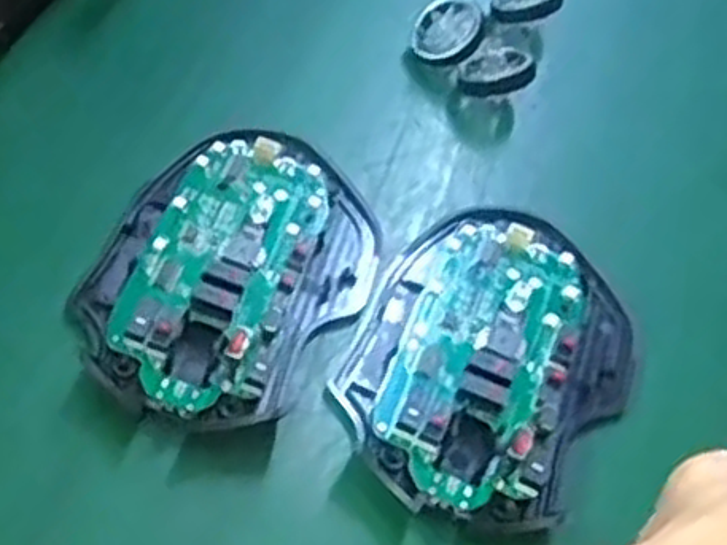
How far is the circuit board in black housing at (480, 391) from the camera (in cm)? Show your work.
Endpoints: (568, 238), (406, 507)
Real size ~ 9.0 cm
Apparent size = sqrt((568 - 406)**2 + (507 - 238)**2) = 314 px
Focal length ~ 990 px
Depth = focal length * real size / apparent size = 990 * 9.0 / 314 = 28.4 cm
